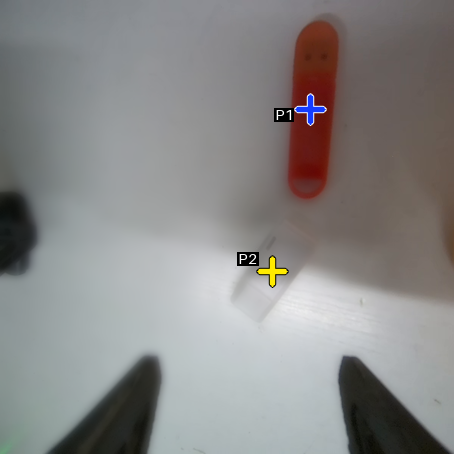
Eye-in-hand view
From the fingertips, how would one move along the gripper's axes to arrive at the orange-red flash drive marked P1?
27 mm to the right, 81 mm up, 50 mm forward
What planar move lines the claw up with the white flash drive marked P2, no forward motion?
15 mm to the right, 11 mm up
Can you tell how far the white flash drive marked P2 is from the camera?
129 mm
